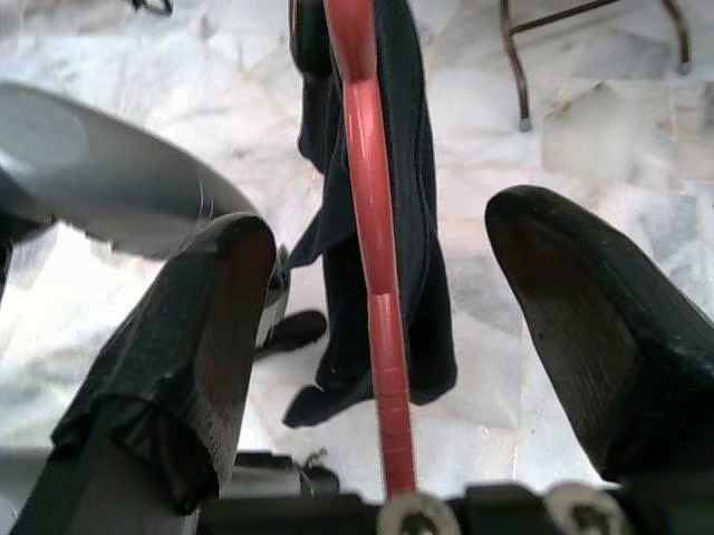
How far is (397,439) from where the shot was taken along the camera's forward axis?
114 millimetres

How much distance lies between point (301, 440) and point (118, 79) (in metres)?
1.07

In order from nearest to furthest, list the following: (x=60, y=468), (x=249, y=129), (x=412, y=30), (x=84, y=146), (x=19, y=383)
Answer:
1. (x=60, y=468)
2. (x=412, y=30)
3. (x=84, y=146)
4. (x=19, y=383)
5. (x=249, y=129)

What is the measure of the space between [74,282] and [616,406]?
1.11m

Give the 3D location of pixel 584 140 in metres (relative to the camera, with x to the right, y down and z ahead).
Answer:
(0.508, -0.276, 1.018)

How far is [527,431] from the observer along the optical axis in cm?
78.3

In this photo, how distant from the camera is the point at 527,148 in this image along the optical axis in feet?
3.34

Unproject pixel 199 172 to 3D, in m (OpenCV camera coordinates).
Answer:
(-0.126, -0.071, 0.351)

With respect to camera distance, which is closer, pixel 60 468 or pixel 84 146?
pixel 60 468

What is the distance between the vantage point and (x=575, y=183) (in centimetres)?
97.3

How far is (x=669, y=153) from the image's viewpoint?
1.00 meters

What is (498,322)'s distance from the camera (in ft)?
2.85

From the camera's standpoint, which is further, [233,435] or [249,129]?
[249,129]

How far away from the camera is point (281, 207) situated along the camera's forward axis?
100.2 cm

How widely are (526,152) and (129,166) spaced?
91.0cm

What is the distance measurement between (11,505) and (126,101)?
119.3 cm

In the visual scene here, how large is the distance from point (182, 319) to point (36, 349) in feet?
3.45

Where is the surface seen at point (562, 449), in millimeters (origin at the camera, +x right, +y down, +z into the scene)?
(346, 320, 767)

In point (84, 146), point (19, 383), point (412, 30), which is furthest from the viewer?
point (19, 383)

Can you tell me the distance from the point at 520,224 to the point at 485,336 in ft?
2.67

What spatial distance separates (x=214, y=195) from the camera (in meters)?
0.36

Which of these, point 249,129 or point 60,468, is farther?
point 249,129

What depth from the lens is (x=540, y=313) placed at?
8.1 cm
